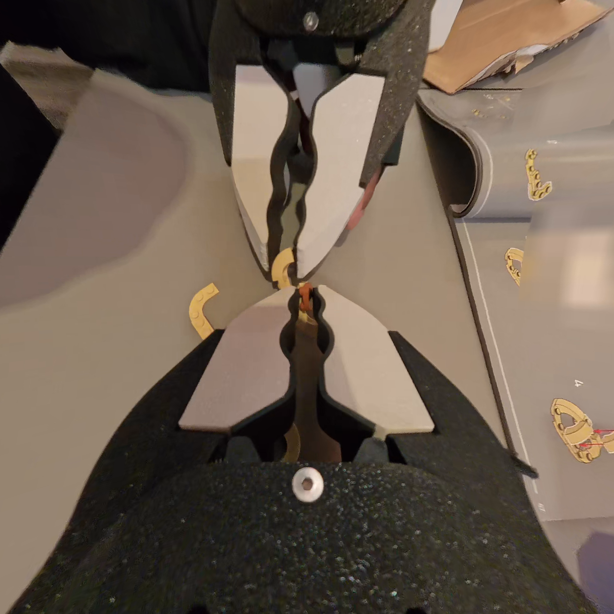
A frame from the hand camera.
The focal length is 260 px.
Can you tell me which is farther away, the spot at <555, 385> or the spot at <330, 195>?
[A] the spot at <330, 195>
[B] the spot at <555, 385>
B

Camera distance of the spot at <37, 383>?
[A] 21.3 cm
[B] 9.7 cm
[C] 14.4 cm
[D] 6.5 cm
C

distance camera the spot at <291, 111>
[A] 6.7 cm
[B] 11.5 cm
B

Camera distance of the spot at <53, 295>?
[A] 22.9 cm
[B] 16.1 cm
B

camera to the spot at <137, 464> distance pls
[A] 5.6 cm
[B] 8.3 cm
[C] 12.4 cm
A

